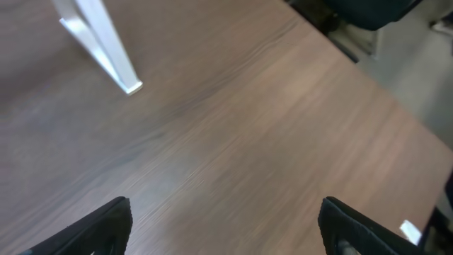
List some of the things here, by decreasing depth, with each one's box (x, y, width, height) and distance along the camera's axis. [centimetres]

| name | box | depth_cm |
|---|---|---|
| white paper piece | [400, 220, 22, 25] | 35.3 |
| white metal bracket | [53, 0, 89, 94] | 24.0 |

